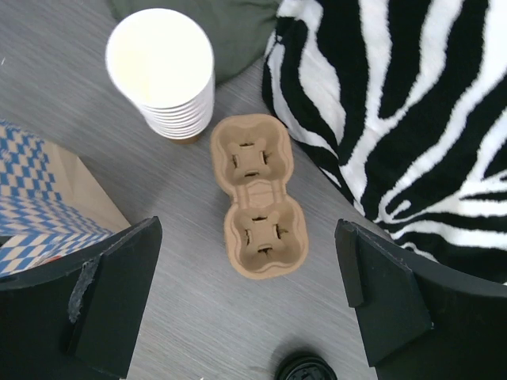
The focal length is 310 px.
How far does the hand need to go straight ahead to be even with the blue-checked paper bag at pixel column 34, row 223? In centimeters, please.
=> Approx. 4.6 centimeters.
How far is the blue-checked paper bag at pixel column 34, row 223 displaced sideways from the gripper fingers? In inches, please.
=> 6.5 inches left, roughly.
